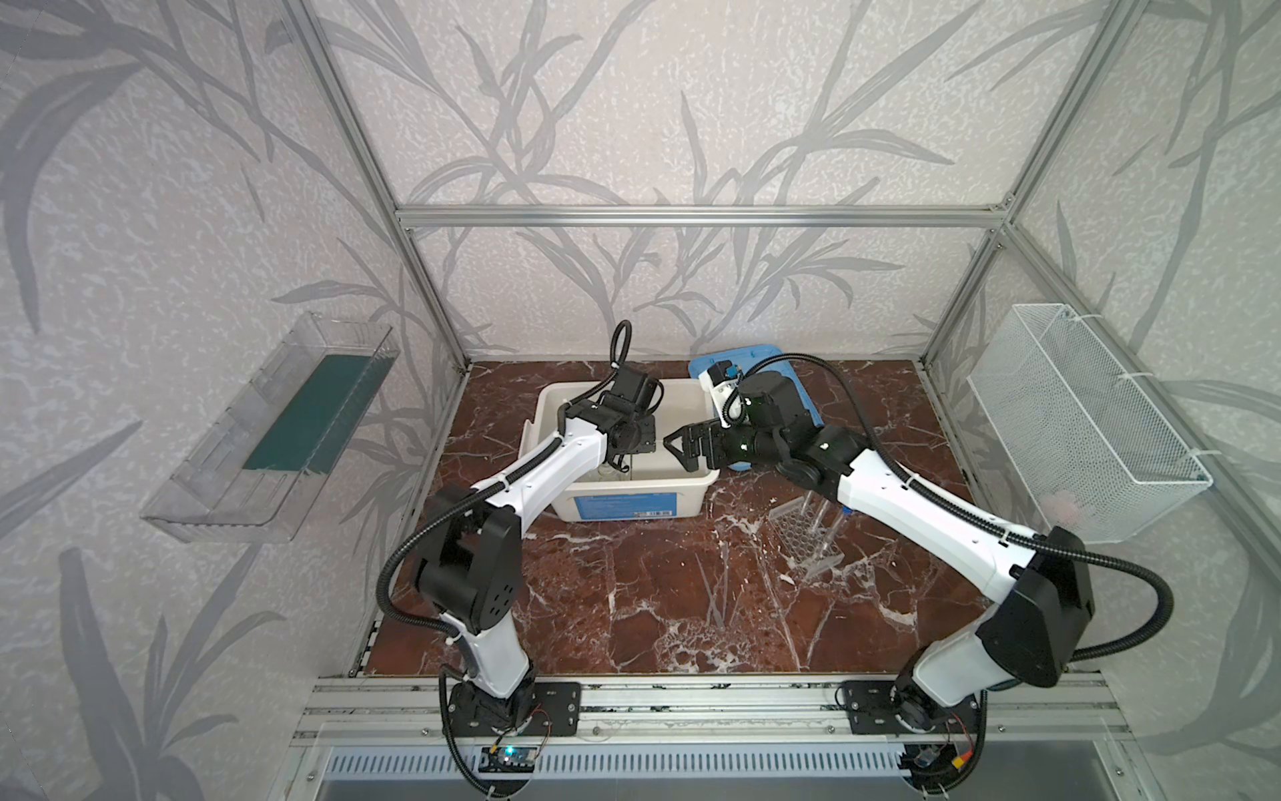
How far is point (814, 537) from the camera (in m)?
0.928
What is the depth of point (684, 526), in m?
0.960
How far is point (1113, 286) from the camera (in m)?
0.768
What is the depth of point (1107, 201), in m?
0.779
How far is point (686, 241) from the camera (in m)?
1.040
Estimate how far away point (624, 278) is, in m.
1.106
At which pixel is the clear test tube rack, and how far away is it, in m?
(802, 530), 0.923 m
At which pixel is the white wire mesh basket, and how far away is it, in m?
(1088, 450), 0.656 m
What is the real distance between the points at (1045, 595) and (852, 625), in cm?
47.6
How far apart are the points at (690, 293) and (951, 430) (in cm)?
69.8
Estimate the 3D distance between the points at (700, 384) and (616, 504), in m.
0.304
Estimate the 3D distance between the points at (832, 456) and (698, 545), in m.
0.446
